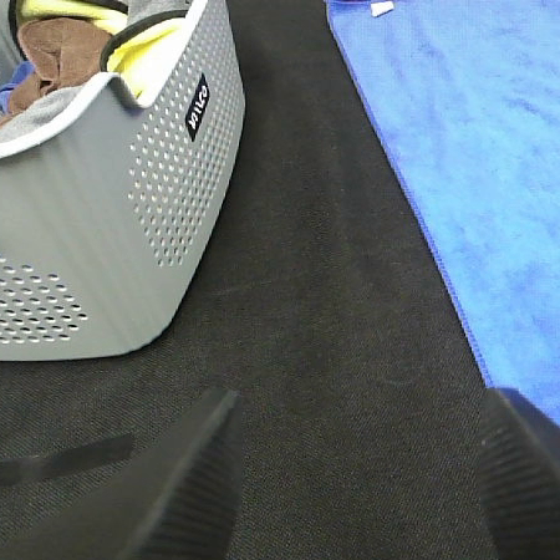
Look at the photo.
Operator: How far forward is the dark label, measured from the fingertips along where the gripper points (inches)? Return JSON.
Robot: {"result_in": 14.8}
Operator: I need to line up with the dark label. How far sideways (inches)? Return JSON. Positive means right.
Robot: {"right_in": -4.5}
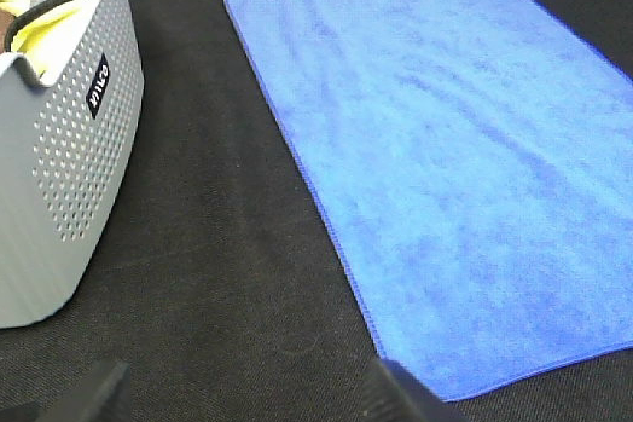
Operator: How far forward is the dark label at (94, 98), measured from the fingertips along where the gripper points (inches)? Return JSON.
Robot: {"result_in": 14.3}
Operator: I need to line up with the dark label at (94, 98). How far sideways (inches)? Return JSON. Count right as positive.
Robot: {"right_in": -4.2}
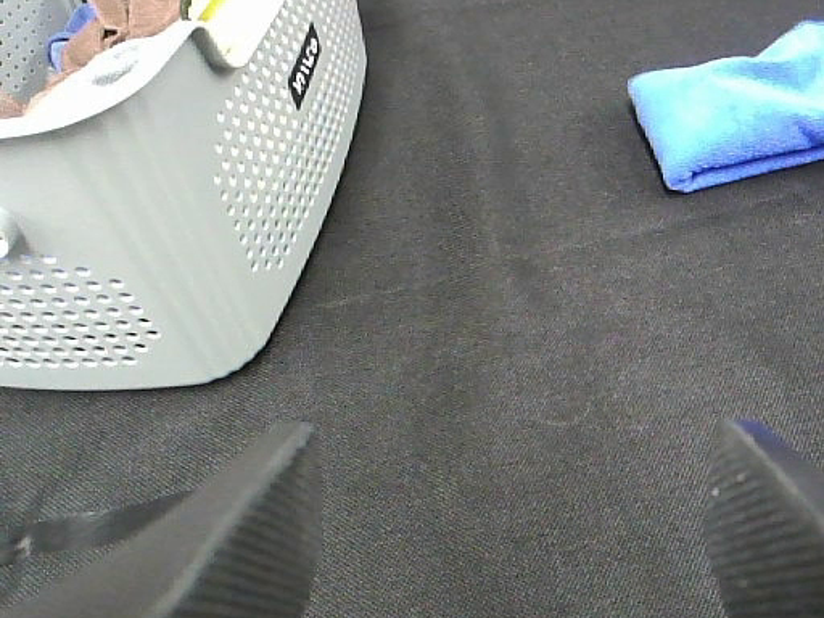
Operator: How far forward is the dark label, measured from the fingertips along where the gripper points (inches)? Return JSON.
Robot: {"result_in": 14.4}
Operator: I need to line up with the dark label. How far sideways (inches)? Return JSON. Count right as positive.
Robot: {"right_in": -4.5}
